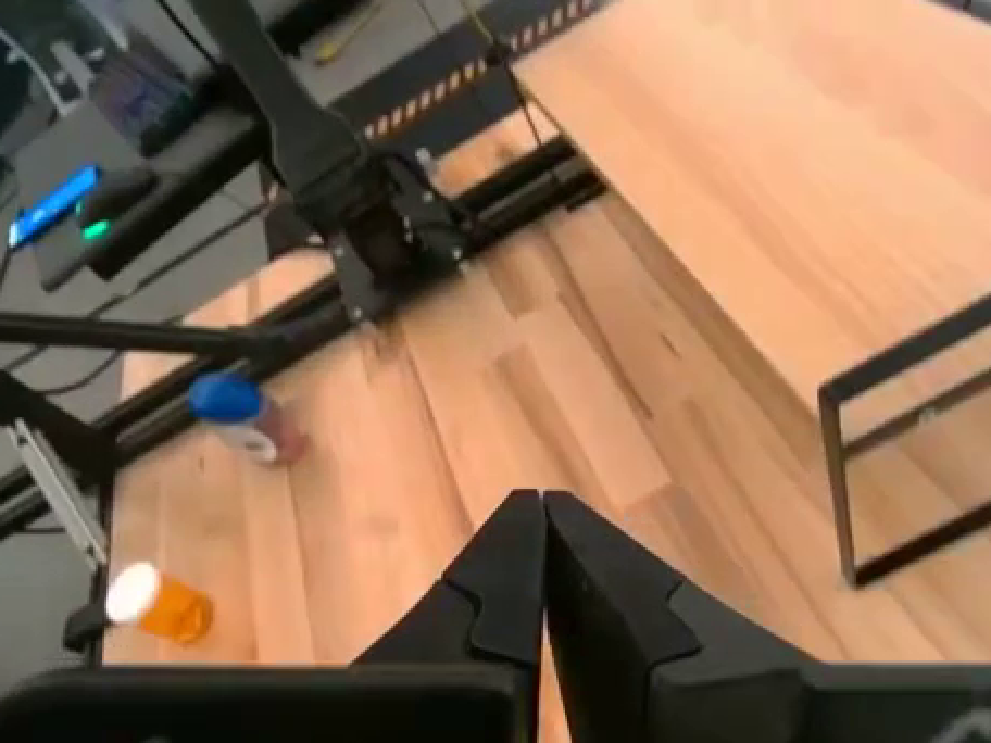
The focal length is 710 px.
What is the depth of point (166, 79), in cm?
99.1
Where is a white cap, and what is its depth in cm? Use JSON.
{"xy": [133, 589], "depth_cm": 51.0}
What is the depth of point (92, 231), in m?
0.932
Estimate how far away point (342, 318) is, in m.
0.675
